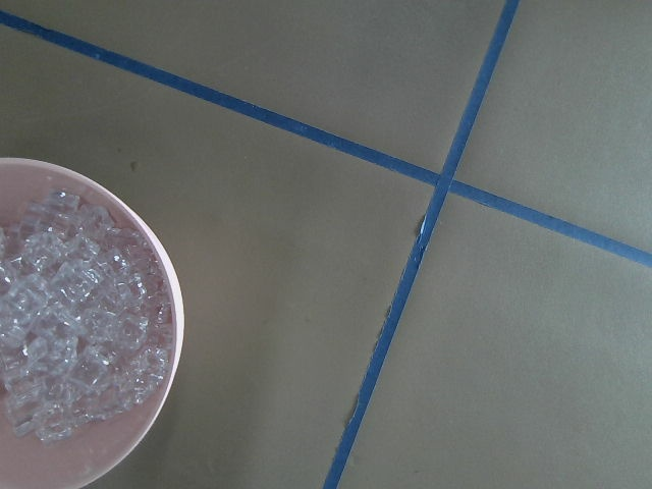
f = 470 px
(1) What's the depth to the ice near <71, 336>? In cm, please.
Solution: 32.6 cm.
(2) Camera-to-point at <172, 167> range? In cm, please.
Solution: 36.9 cm.
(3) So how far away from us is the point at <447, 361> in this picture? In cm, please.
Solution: 37.2 cm.
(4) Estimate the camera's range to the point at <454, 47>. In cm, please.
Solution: 37.1 cm.
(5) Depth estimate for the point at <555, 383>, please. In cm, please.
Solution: 37.3 cm.
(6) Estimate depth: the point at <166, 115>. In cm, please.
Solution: 36.9 cm.
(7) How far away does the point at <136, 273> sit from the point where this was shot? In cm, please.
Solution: 33.1 cm.
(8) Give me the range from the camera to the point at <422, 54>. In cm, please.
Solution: 37.1 cm.
